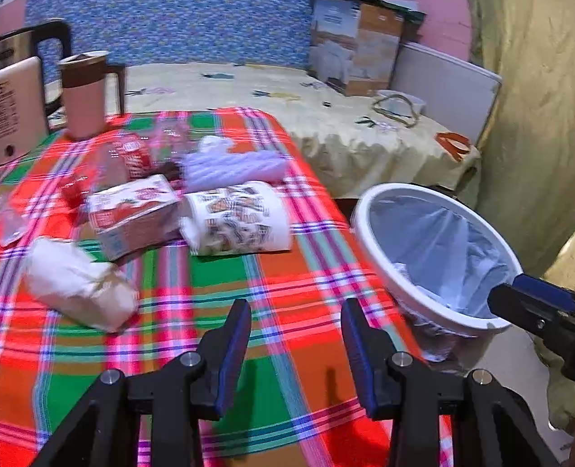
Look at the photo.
Find the depth of the crumpled white paper wad at (77,285). Use mm.
127 mm

Find the depth of the plaid table at (163,330). Use mm.
158 mm

Find the depth of the brown mug at (84,95). Use mm.
294 mm

Find the depth of the red carton at (132,215). Use mm.
184 mm

Find the depth of the cardboard box at (353,41). Use mm.
1014 mm

Find the depth of the yellow sheet at (321,122). Use mm.
734 mm

How much more distant than the patterned paper cup at (238,219) is the surface at (183,53), in mm?
927 mm

What's farther from the viewpoint: the white bin at (407,294) or the surface at (215,185)?
The surface at (215,185)

